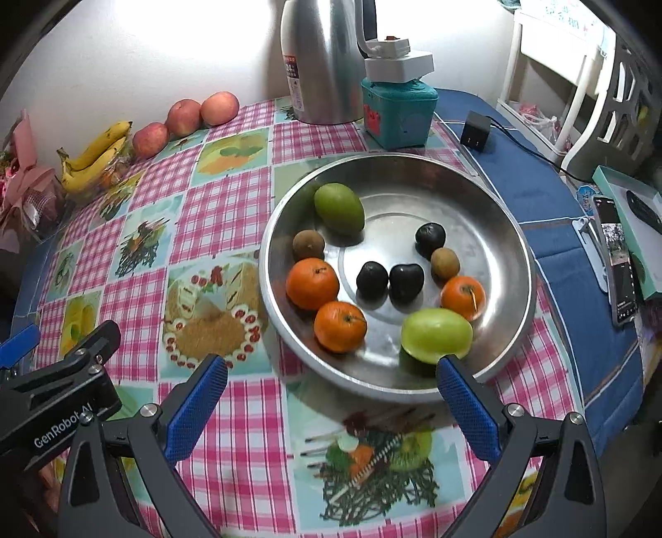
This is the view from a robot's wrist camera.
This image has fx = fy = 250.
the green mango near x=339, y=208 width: 0.04 m
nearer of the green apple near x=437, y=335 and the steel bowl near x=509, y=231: the green apple
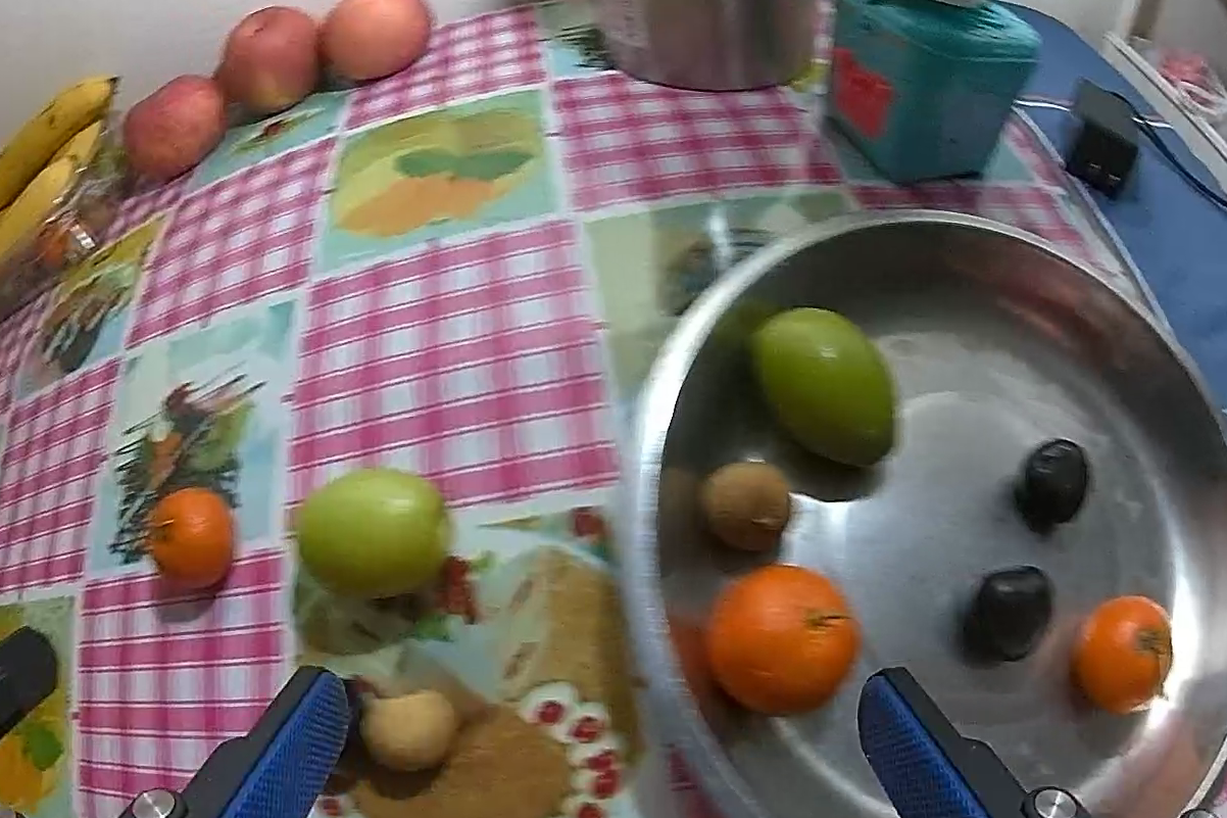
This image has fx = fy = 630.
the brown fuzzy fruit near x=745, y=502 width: 0.03 m
